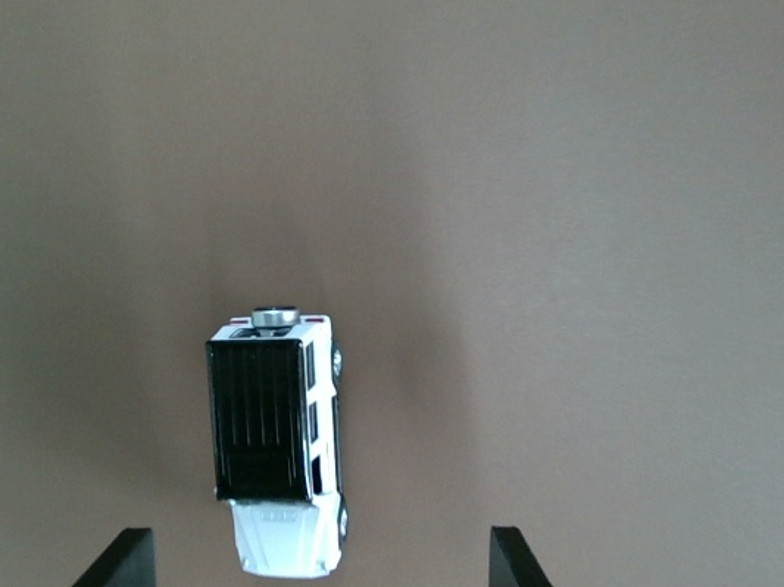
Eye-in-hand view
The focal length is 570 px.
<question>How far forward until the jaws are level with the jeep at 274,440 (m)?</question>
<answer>0.08 m</answer>
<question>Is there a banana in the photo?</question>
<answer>No, there isn't.</answer>
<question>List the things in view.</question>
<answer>Toy car, two gripper fingers, plain surface</answer>
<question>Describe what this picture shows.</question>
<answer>A white toy car with a black roof sits on a plain brownish-grey surface, with two dark gripper fingers at the bottom edge.</answer>
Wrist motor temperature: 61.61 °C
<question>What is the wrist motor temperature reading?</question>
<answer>The wrist motor temperature is 61.61 °C.</answer>
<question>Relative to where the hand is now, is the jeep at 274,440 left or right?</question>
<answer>left</answer>
